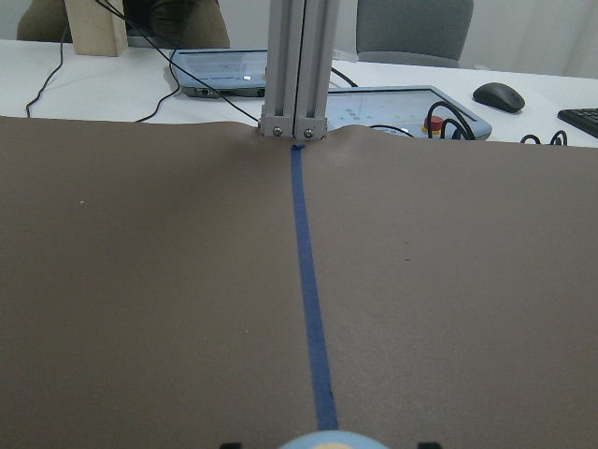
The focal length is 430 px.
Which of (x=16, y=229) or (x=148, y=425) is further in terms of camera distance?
(x=16, y=229)

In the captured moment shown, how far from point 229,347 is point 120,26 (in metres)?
0.969

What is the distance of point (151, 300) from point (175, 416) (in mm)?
79

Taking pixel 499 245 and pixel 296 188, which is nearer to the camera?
pixel 499 245

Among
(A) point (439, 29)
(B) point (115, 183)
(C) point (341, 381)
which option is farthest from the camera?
(A) point (439, 29)

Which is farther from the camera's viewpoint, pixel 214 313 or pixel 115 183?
pixel 115 183

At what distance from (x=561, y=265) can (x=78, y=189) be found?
380 mm

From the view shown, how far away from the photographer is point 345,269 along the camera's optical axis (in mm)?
299

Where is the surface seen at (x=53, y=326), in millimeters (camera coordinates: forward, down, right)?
(241, 56, -136)

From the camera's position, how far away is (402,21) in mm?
1569

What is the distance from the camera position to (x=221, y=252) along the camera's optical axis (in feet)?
0.993

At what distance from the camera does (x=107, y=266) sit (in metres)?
0.283

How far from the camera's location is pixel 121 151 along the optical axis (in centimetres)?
40.6

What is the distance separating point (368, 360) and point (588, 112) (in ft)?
2.900

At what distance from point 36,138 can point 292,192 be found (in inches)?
9.96

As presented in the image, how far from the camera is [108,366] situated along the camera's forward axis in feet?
0.735

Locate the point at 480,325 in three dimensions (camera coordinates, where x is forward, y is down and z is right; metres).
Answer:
(0.267, 0.061, 0.112)

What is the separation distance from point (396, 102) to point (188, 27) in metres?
0.643

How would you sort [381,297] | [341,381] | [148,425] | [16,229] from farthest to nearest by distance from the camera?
[16,229] > [381,297] > [341,381] > [148,425]

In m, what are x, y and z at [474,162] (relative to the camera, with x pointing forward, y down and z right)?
(0.447, -0.066, 0.180)

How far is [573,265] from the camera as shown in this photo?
0.324m

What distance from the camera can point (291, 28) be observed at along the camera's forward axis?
1.285ft

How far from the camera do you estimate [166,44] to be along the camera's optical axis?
1113 millimetres
